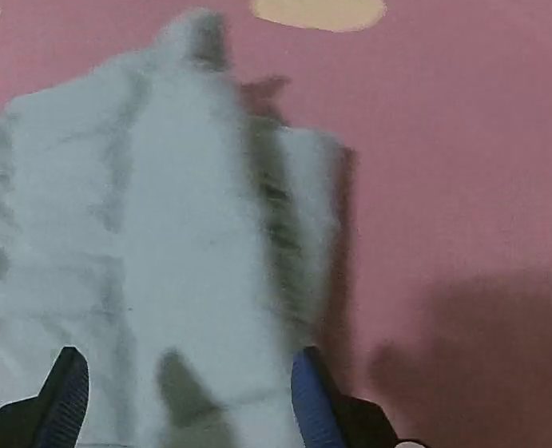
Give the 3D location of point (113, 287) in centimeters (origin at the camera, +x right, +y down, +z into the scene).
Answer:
(-7.0, 2.7, 20.3)

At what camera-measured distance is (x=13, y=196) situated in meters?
0.245

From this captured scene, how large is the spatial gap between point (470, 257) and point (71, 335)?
18.4 centimetres

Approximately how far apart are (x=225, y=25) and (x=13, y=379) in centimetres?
30.2

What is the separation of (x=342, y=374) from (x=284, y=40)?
25.1 centimetres

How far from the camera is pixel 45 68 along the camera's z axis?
361 millimetres

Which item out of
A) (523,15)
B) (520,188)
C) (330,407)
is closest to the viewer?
(330,407)

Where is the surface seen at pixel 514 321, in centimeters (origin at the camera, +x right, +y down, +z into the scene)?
(10.9, 4.2, 20.3)

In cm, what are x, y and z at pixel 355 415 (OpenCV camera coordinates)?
(1.7, 3.7, 9.1)

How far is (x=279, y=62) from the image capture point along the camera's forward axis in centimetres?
33.1

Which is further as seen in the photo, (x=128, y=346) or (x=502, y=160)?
(x=502, y=160)

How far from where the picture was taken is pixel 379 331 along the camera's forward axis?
0.673 ft

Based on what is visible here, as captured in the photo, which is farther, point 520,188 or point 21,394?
point 520,188

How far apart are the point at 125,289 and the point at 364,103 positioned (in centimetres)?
18.6

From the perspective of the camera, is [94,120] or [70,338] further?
[94,120]

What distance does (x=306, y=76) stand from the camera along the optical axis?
0.318 m

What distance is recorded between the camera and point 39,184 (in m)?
0.245

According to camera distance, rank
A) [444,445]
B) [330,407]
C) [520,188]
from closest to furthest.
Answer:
[330,407]
[444,445]
[520,188]

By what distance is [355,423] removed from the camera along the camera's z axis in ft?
0.291

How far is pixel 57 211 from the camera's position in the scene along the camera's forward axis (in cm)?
23.3

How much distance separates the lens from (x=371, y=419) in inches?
3.56

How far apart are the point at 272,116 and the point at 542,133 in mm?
172

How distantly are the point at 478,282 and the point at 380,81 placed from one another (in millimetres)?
154
